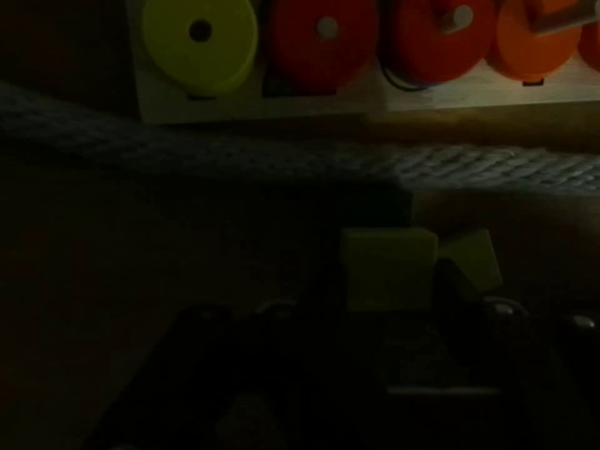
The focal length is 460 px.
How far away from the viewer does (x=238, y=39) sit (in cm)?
14.8

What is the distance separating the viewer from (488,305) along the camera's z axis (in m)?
0.12

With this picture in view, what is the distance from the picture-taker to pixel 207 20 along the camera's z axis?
5.75 inches

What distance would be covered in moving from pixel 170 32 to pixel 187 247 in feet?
0.27

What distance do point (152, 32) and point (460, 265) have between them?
148 millimetres

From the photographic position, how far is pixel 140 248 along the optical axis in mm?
187

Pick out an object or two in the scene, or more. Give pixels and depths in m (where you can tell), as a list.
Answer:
- dark green-blue block (379, 205): 0.178 m
- wooden peg board (462, 100): 0.183 m
- grey rope (275, 160)
- yellow square block (390, 270): 0.157 m

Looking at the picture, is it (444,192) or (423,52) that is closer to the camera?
(423,52)

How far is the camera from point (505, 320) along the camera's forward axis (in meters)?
0.11

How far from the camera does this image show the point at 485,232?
0.20 m

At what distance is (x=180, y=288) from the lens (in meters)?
0.19

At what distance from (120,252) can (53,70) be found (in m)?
0.07

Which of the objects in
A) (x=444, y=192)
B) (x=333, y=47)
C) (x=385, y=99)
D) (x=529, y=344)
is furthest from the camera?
(x=444, y=192)

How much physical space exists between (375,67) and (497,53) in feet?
0.15

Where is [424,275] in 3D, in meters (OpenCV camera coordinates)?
(0.043, 0.018, 0.158)

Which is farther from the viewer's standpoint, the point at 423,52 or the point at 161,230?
the point at 161,230

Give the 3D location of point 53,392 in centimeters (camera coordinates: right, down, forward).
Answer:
(-10.4, 7.0, 19.3)

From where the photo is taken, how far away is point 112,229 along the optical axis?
0.603 ft
